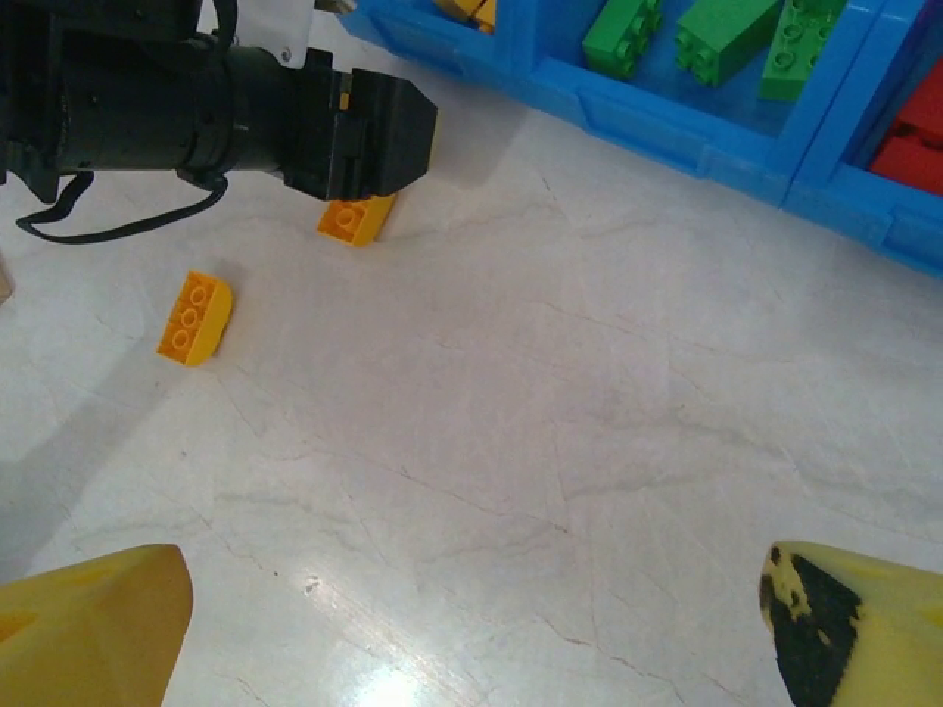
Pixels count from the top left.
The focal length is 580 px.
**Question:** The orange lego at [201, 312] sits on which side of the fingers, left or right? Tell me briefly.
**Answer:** Going by the photo, left.

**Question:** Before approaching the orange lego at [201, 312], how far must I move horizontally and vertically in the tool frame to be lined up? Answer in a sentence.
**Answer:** It's 7.3 in left and 3.1 in down in the gripper's frame.

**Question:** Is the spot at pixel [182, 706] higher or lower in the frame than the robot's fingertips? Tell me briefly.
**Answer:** In the frame, the spot at pixel [182, 706] appears lower than the robot's fingertips.

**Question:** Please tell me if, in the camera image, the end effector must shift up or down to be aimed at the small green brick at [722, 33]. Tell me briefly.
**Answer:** Up from the camera's view.

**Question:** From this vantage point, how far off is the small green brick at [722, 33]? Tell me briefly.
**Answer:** About 11.6 in.

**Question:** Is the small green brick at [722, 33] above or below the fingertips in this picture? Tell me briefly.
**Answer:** The small green brick at [722, 33] appears above the fingertips in the picture.

